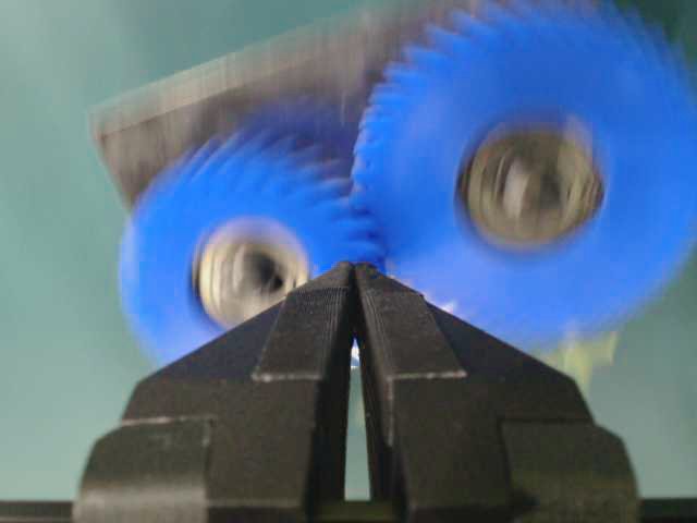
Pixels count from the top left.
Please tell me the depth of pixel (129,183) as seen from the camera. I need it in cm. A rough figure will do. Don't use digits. twenty-one centimetres
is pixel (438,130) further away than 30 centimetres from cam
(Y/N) N
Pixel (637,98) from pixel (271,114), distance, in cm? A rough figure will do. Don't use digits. ten centimetres
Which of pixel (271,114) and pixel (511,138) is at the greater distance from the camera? pixel (271,114)
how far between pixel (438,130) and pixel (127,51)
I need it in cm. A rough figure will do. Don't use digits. eleven centimetres
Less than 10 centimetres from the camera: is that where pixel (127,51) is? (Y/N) N
